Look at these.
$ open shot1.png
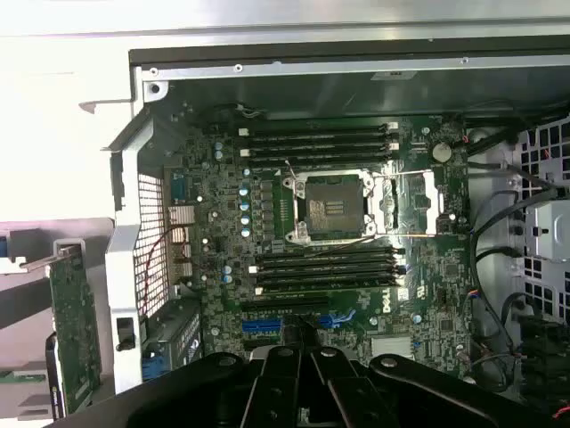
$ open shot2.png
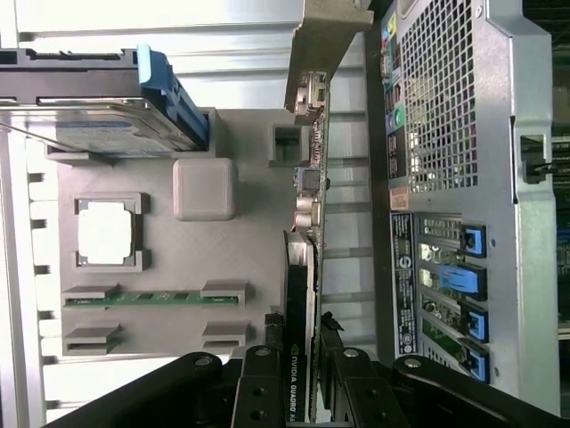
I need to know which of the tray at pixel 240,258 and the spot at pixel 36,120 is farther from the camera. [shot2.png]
the tray at pixel 240,258
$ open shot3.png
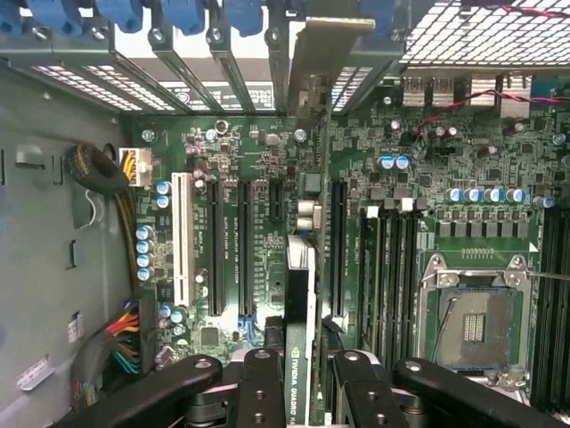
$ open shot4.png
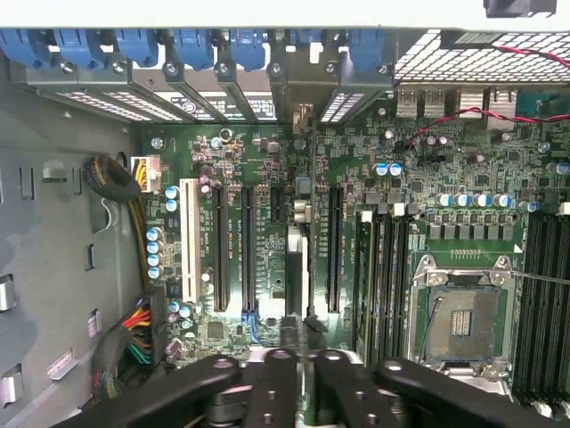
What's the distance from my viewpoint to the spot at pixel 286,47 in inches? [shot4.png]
~5 inches
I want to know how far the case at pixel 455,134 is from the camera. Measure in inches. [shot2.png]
~7 inches
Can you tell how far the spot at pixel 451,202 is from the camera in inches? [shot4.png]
~10 inches
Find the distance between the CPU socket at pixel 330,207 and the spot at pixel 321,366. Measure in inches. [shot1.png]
~10 inches
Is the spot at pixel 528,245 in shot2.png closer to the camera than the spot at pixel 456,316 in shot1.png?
yes
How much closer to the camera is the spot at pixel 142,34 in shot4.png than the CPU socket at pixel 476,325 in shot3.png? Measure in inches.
5 inches
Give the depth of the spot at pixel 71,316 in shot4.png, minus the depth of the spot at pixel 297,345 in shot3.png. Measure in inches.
2 inches
